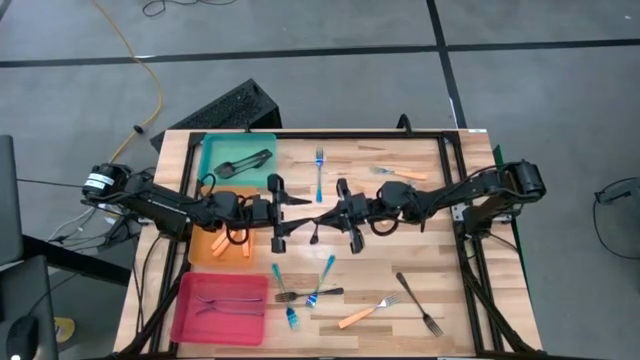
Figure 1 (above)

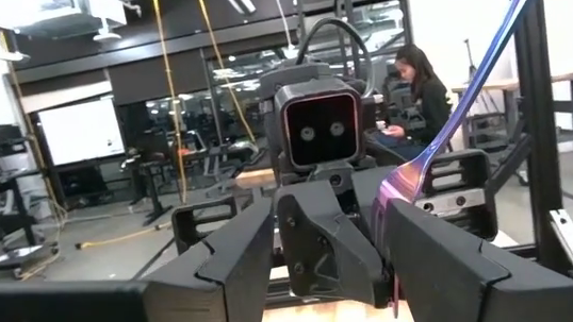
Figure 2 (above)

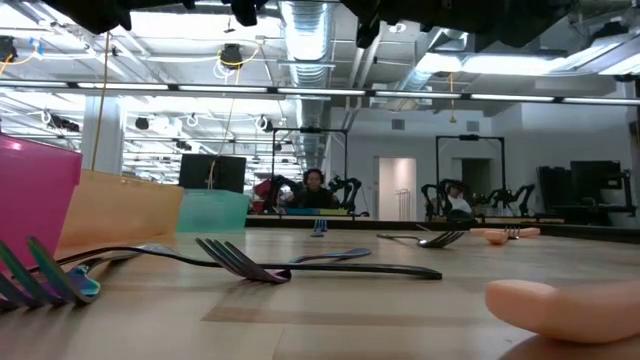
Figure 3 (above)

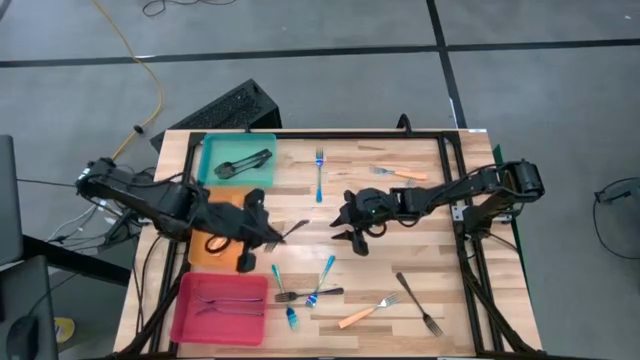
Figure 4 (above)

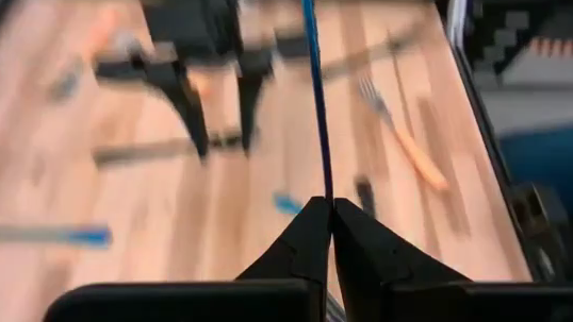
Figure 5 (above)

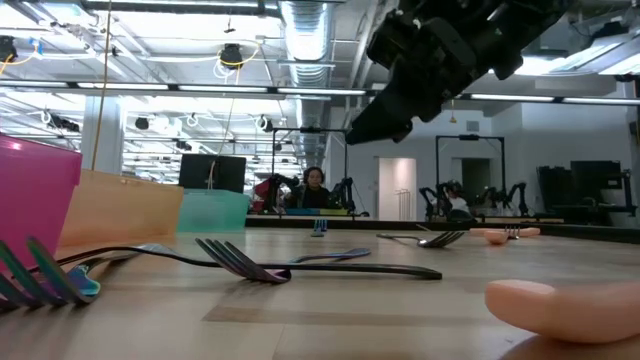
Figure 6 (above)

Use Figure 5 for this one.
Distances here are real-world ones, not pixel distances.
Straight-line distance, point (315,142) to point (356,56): 0.18 meters.
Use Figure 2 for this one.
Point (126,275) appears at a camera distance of 2.95 meters.
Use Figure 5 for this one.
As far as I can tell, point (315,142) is 0.45 meters from the camera.
